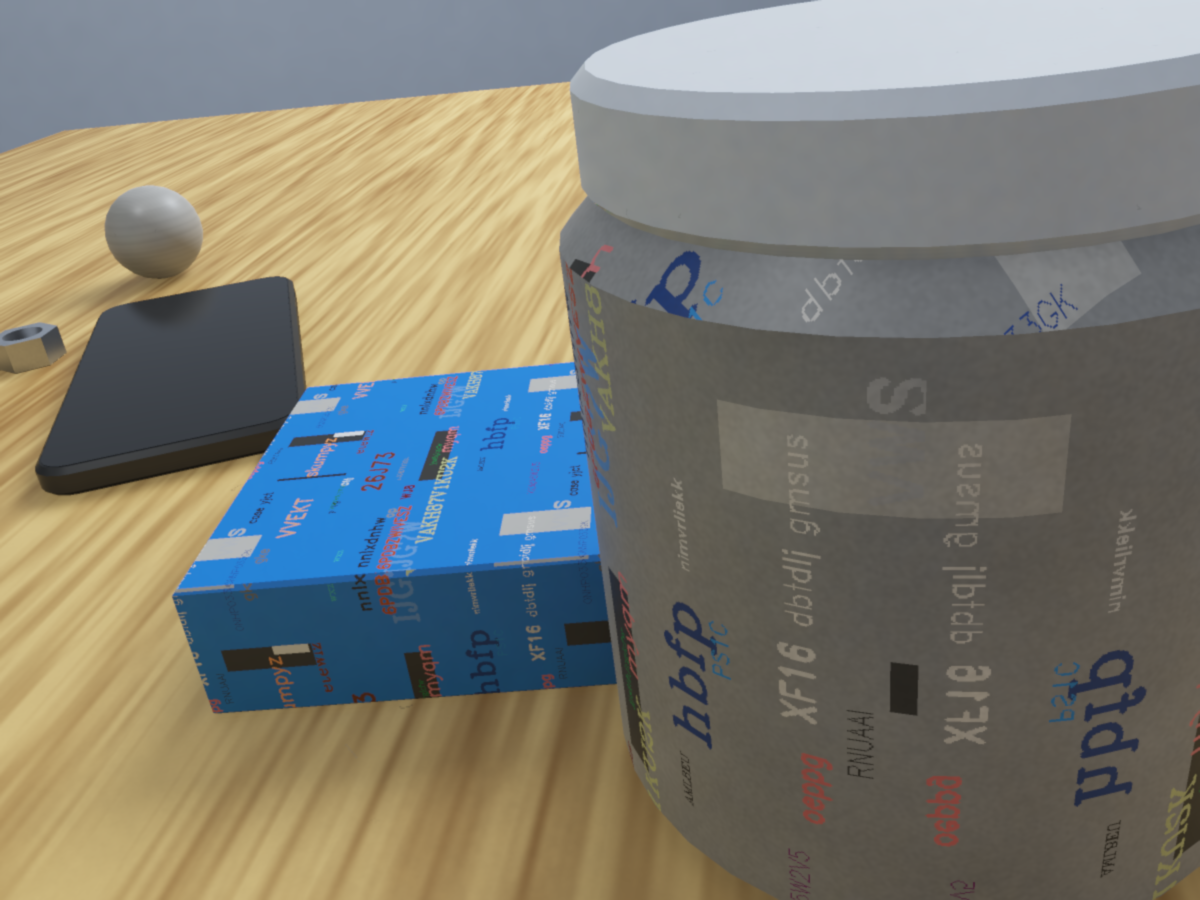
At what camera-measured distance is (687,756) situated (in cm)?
13.6

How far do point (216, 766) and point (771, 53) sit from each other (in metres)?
0.139

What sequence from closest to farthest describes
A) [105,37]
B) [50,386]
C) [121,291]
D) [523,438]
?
1. [523,438]
2. [50,386]
3. [121,291]
4. [105,37]

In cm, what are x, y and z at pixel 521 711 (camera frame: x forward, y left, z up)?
(18.0, 1.3, -4.4)

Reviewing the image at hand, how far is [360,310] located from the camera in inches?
14.92

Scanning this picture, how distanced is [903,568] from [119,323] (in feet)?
1.094

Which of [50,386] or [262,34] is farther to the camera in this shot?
[262,34]

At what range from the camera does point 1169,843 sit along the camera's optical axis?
0.125 m

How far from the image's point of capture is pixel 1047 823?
0.117 metres

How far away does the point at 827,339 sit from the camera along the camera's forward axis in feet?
0.315

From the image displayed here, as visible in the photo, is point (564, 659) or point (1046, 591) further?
point (564, 659)

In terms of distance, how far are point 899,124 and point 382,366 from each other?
10.09 inches

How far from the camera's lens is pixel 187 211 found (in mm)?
433

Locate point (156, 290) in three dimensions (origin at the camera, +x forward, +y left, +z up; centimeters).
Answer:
(43.1, 17.7, 6.4)

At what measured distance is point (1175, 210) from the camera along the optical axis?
0.091 m

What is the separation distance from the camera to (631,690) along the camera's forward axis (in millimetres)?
146
